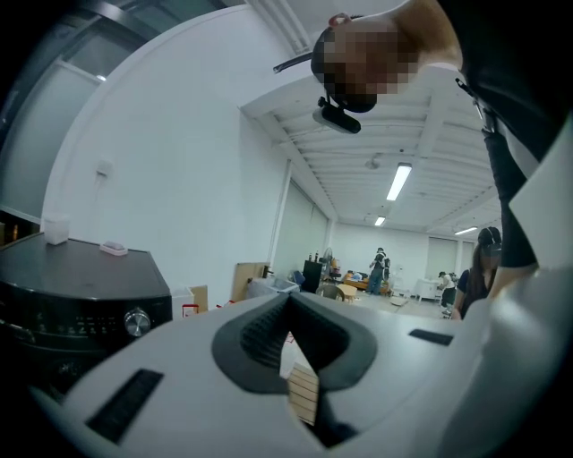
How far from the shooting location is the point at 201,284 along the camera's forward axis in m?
1.014

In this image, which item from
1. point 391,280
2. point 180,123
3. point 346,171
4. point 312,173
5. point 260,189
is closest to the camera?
point 180,123

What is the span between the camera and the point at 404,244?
154.08 inches

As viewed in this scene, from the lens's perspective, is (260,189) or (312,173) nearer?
(260,189)

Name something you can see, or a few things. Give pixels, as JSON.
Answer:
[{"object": "machine", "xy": [81, 294]}]

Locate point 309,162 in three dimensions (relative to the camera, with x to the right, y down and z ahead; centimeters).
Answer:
(38.0, -114.2, 219.5)

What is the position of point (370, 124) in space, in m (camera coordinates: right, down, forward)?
(0.901, -1.126, 1.121)

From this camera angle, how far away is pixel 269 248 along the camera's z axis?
1.801 meters

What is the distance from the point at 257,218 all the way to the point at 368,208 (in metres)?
3.412

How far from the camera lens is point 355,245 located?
4.619 m

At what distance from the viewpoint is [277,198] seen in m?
1.842

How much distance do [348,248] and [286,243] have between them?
3210mm

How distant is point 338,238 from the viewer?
4906mm

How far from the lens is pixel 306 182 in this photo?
2.478 m

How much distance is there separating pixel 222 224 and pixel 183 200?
1.314 feet

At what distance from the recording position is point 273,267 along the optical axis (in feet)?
7.169

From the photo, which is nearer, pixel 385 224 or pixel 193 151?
pixel 193 151

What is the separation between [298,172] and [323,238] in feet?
9.583
